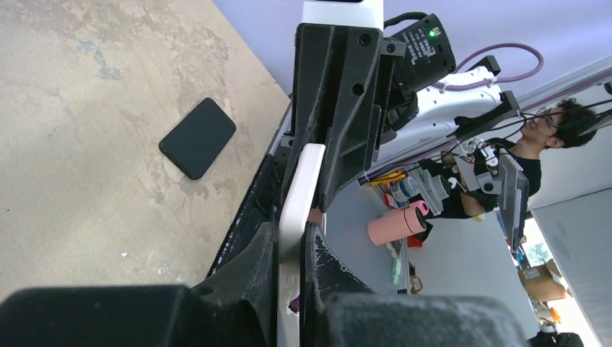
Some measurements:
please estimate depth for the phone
~0.445 metres
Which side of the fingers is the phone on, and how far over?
left by 0.159 metres
